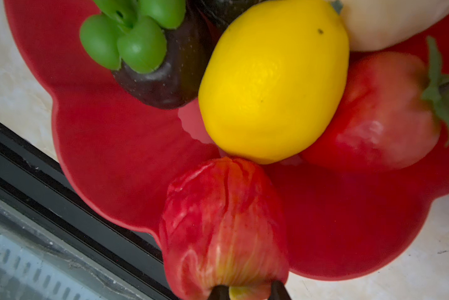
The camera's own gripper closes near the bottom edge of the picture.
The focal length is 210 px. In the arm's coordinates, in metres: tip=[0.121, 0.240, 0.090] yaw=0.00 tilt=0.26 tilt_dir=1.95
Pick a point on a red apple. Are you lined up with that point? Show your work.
Red apple: pixel (222, 228)
Where the gripper would land: (249, 295)
Offset right in the picture: about -0.009 m
Offset up in the picture: about 0.034 m
Picture right, in the arm's axes = (cos(yaw), sin(yaw)) = (cos(0.00), sin(0.00)) = (1.000, 0.000)
Picture up, in the arm's axes = (-sin(yaw), cos(yaw)) = (0.000, 1.000)
Move = offset right * picture right + offset up * picture up = -0.009 * (1.000, 0.000) + 0.034 * (0.000, 1.000) = (-0.009, 0.034) m
Target = tip + move = (0.121, 0.240) + (-0.009, 0.034) = (0.112, 0.274) m
Length of the move = sqrt((-0.009)^2 + 0.034^2) = 0.035 m
Lined up (within 0.02 m)? 0.035 >= 0.02, so no
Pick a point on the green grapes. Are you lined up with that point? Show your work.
Green grapes: pixel (150, 60)
Where the gripper would land: (249, 295)
Offset right in the picture: about -0.047 m
Offset up in the picture: about 0.096 m
Picture right, in the arm's axes = (cos(yaw), sin(yaw)) = (cos(0.00), sin(0.00)) = (1.000, 0.000)
Picture up, in the arm's axes = (-sin(yaw), cos(yaw)) = (0.000, 1.000)
Move = offset right * picture right + offset up * picture up = -0.047 * (1.000, 0.000) + 0.096 * (0.000, 1.000) = (-0.047, 0.096) m
Target = tip + move = (0.121, 0.240) + (-0.047, 0.096) = (0.074, 0.336) m
Length of the move = sqrt((-0.047)^2 + 0.096^2) = 0.107 m
Lined up (within 0.02 m)? 0.107 >= 0.02, so no
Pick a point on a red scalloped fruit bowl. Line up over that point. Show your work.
Red scalloped fruit bowl: pixel (102, 151)
Where the gripper would land: (249, 295)
Offset right in the picture: about -0.098 m
Offset up in the picture: about 0.054 m
Picture right, in the arm's axes = (cos(yaw), sin(yaw)) = (cos(0.00), sin(0.00)) = (1.000, 0.000)
Picture up, in the arm's axes = (-sin(yaw), cos(yaw)) = (0.000, 1.000)
Move = offset right * picture right + offset up * picture up = -0.098 * (1.000, 0.000) + 0.054 * (0.000, 1.000) = (-0.098, 0.054) m
Target = tip + move = (0.121, 0.240) + (-0.098, 0.054) = (0.023, 0.294) m
Length of the move = sqrt((-0.098)^2 + 0.054^2) = 0.112 m
Lined up already (within 0.02 m)? 0.112 >= 0.02, so no
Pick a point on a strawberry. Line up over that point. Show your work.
Strawberry: pixel (378, 114)
Where the gripper would land: (249, 295)
Offset right in the picture: about 0.056 m
Offset up in the picture: about 0.075 m
Picture right, in the arm's axes = (cos(yaw), sin(yaw)) = (cos(0.00), sin(0.00)) = (1.000, 0.000)
Picture up, in the arm's axes = (-sin(yaw), cos(yaw)) = (0.000, 1.000)
Move = offset right * picture right + offset up * picture up = 0.056 * (1.000, 0.000) + 0.075 * (0.000, 1.000) = (0.056, 0.075) m
Target = tip + move = (0.121, 0.240) + (0.056, 0.075) = (0.177, 0.315) m
Length of the move = sqrt(0.056^2 + 0.075^2) = 0.094 m
Lined up already (within 0.02 m)? 0.094 >= 0.02, so no
